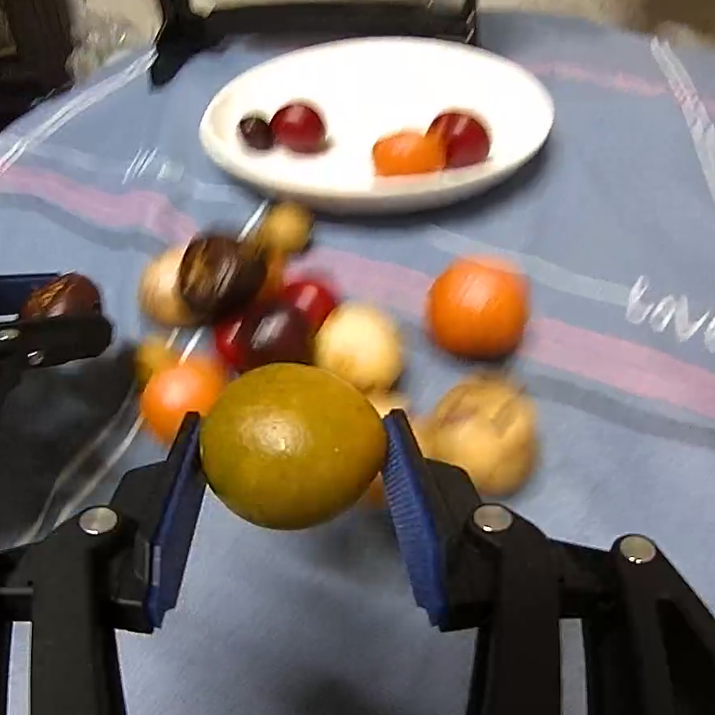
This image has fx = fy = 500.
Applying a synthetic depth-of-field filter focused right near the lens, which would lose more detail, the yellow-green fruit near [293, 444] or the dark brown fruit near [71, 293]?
The dark brown fruit

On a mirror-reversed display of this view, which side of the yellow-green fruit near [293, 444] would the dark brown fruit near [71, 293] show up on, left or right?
Right

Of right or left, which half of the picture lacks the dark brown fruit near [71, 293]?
Right

